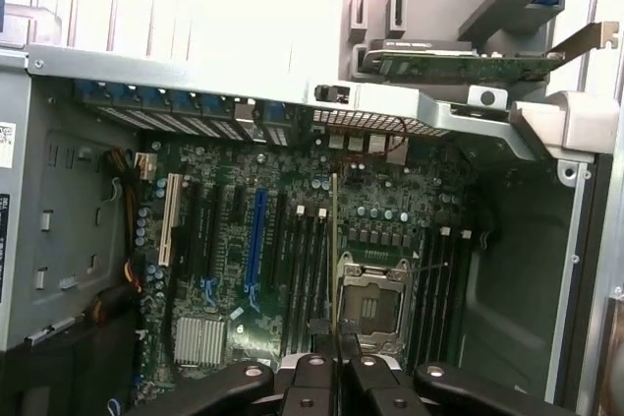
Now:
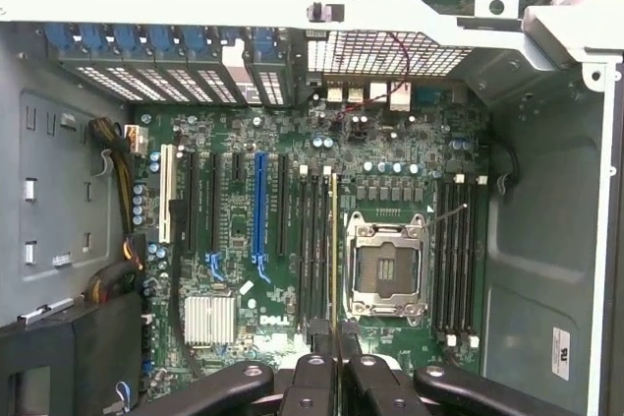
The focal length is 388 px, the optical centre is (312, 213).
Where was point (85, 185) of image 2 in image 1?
[94, 211]
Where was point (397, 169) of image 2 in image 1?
[388, 216]
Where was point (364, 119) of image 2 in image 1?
[361, 167]
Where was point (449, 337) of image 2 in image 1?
hidden
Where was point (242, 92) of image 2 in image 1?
[249, 134]
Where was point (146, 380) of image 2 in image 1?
[134, 392]
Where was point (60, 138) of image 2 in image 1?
[76, 170]
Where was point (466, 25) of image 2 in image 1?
[459, 109]
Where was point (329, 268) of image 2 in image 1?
[316, 303]
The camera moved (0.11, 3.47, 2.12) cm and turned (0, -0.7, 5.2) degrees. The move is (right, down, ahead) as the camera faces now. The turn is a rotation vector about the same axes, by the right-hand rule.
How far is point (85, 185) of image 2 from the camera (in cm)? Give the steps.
In image 1: (94, 211)
Lens distortion: small
Without the rotation = (94, 211) rotated by (0, 0.7, -5.2) degrees = (101, 230)
Parallax in y = 230 − 185 = 45 px
Pixels from centre = 230 − 213 = 17 px
Depth = (focal length × move down − pixels from centre × move ahead) / parallax = (388 × 3.47 − 17 × 2.12) / 45 = (1346.36 − 36.04) / 45 = 1310.32 / 45 = 29.1 cm
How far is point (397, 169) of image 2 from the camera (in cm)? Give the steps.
In image 1: (388, 216)
Lens distortion: small
Without the rotation = (388, 216) rotated by (0, 0.7, -5.2) degrees = (393, 209)
Parallax in y = 209 − 169 = 40 px
Pixels from centre = 209 − 213 = -4 px
Depth = (focal length × move down − pixels from centre × move ahead) / parallax = (388 × 3.47 − (-4) × 2.12) / 40 = (1346.36 − (-8.48)) / 40 = 1354.84 / 40 = 33.9 cm
